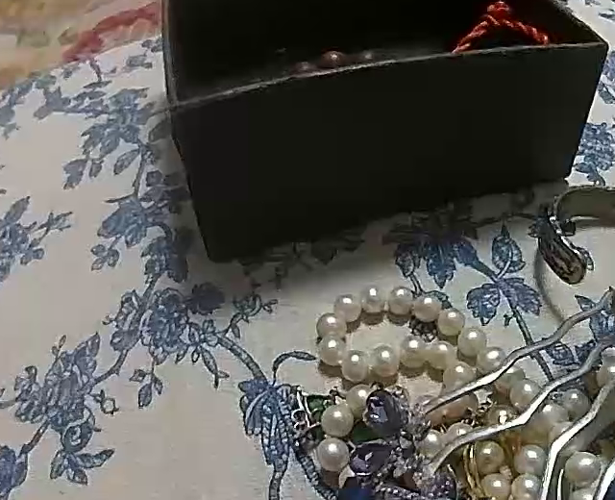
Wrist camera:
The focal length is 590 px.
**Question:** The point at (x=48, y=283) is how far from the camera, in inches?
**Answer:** Seen from the camera, the point at (x=48, y=283) lies at a depth of 7.4 in.

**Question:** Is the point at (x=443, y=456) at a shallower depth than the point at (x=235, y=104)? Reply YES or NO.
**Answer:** YES

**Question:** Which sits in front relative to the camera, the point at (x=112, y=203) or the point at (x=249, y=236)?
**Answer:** In this photo, of the point at (x=112, y=203) and the point at (x=249, y=236), the one closer to the camera is the point at (x=249, y=236).

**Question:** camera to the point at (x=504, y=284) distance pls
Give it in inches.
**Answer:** From where the picture was taken, the point at (x=504, y=284) is about 6.6 in away.

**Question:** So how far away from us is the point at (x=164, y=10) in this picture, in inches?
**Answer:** The z-distance from the camera to the point at (x=164, y=10) is 7.4 in.

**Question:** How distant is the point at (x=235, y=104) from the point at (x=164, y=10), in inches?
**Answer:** The actual distance between the point at (x=164, y=10) and the point at (x=235, y=104) is close to 2.9 in.

